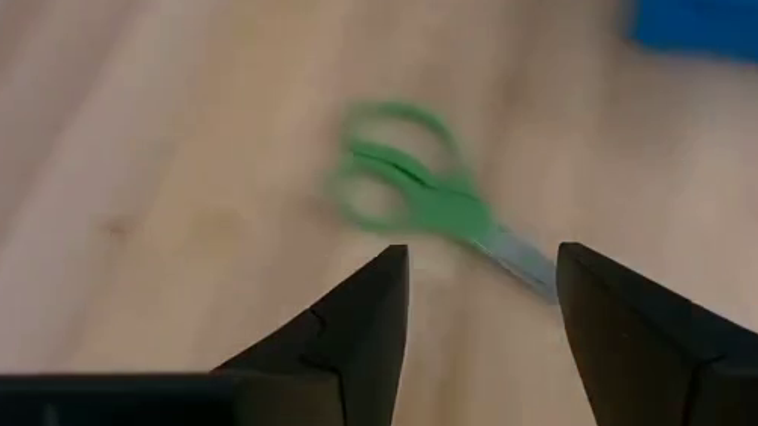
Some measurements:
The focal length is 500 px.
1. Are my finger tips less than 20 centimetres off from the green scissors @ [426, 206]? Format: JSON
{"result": true}
